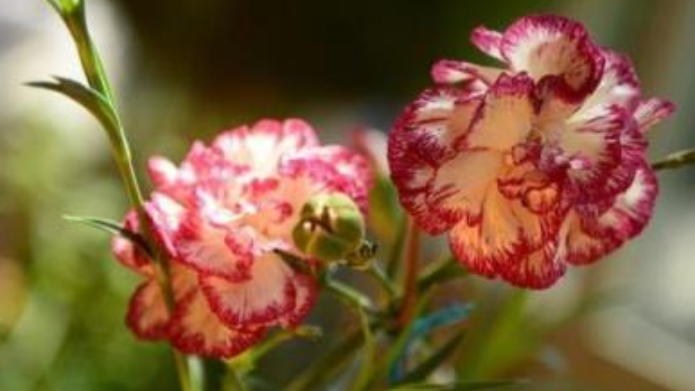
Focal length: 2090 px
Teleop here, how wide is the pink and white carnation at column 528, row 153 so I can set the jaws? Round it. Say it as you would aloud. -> Five centimetres.
